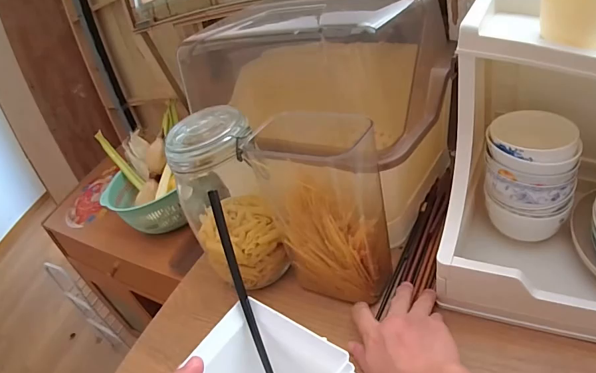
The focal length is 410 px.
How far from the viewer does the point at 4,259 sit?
1.945 m

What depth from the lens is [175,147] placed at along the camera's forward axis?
42.4cm

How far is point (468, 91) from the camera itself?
0.369m

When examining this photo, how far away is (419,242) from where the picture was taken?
1.605ft

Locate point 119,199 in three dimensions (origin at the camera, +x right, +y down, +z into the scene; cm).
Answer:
(-41.2, 1.3, 87.8)

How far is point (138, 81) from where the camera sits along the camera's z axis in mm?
1287

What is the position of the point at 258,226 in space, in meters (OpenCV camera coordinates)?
(-0.046, 0.046, 0.478)

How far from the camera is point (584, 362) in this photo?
304mm

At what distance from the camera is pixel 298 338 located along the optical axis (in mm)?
267

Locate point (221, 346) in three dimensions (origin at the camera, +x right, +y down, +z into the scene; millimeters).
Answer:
(-59, 113, 279)

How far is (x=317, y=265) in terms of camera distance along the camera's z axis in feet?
1.445

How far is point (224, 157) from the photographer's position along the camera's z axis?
41.3 centimetres
